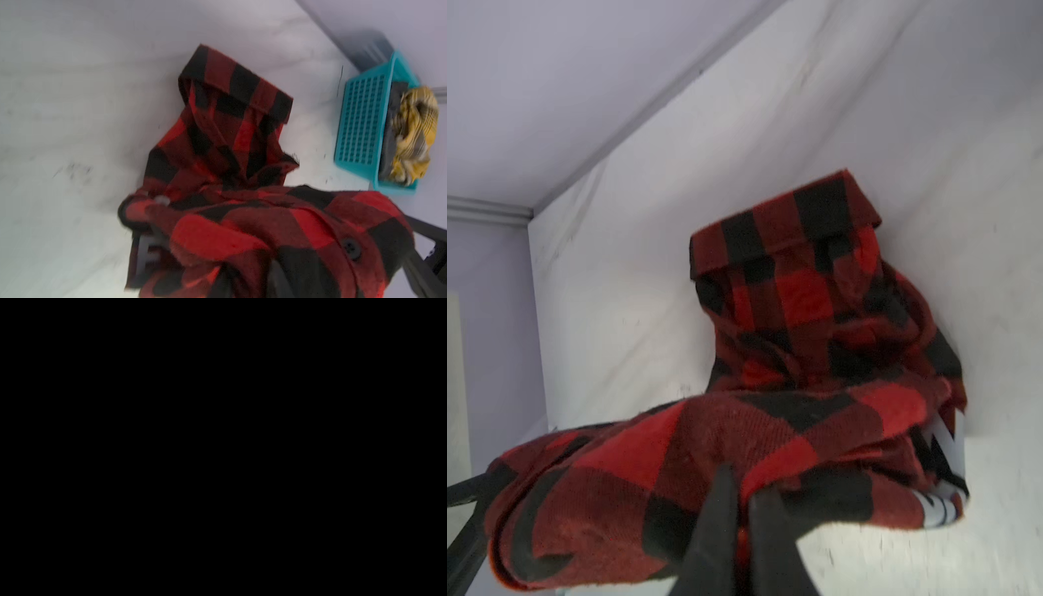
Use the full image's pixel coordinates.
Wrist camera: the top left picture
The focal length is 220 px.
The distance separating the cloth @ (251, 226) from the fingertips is 2 centimeters.
